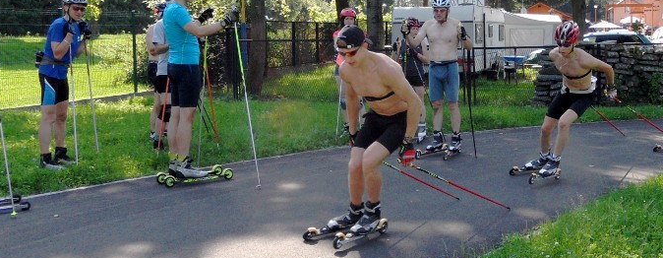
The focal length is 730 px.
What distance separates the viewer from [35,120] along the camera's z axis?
13.4 m

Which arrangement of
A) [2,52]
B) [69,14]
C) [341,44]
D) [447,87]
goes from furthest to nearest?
[2,52] > [447,87] > [69,14] > [341,44]

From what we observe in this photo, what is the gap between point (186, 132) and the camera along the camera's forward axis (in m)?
8.11

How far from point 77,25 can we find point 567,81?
19.1 ft

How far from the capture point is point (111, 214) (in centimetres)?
697

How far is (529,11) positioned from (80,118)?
4395 centimetres

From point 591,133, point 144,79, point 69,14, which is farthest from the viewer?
point 144,79

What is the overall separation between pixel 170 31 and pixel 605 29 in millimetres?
45396

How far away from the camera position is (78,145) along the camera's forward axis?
10598mm

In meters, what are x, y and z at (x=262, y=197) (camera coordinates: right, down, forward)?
(-0.72, 0.71, 7.64)

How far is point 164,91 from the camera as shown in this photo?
1017 cm

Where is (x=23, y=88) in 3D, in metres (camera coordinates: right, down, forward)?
(-7.44, -0.99, 17.85)

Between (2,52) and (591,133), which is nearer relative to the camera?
(591,133)

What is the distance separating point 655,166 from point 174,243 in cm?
638

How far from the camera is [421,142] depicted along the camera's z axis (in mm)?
11384

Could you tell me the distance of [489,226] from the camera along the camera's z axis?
6357 mm

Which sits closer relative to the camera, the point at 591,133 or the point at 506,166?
the point at 506,166

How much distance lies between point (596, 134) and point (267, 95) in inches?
339

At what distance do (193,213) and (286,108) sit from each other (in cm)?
859

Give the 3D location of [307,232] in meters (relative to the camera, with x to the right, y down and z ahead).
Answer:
(-0.20, 0.85, 6.03)

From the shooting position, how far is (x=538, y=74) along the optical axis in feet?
55.9

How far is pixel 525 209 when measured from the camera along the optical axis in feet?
23.0

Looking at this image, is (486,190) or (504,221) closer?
(504,221)
